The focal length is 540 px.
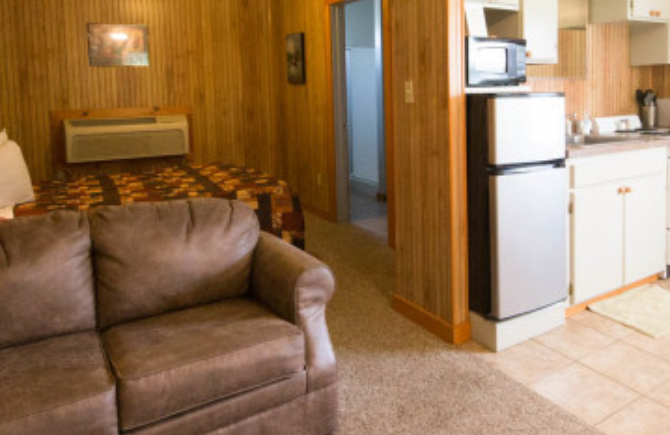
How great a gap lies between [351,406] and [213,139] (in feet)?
14.4

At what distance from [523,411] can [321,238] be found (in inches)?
118

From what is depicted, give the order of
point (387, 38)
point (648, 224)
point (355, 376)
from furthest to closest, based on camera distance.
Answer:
1. point (387, 38)
2. point (648, 224)
3. point (355, 376)

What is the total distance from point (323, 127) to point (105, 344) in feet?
12.1

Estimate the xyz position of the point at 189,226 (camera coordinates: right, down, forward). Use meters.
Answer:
(-0.59, 0.01, 2.49)

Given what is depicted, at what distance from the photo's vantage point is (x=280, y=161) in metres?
6.68

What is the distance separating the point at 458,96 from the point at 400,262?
114 centimetres

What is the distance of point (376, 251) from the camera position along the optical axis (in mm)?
4658

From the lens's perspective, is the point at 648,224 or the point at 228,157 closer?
the point at 648,224

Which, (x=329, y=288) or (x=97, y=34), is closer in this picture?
(x=329, y=288)

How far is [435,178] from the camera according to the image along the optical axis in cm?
288

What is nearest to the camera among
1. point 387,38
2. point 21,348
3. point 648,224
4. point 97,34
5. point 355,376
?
point 21,348

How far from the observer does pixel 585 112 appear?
3764mm

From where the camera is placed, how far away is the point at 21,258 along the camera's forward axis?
7.34 ft

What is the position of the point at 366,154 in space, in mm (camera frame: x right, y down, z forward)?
(477, -881, 6951)

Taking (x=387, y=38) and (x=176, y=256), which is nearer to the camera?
(x=176, y=256)

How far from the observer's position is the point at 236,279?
8.25ft

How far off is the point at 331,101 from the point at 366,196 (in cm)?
178

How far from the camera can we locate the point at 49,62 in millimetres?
5502

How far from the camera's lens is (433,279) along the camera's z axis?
3.06m

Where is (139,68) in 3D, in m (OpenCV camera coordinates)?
(-1.97, -1.62, 5.80)

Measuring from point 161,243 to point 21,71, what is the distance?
402cm

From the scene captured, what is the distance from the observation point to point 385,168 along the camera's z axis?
19.9 feet
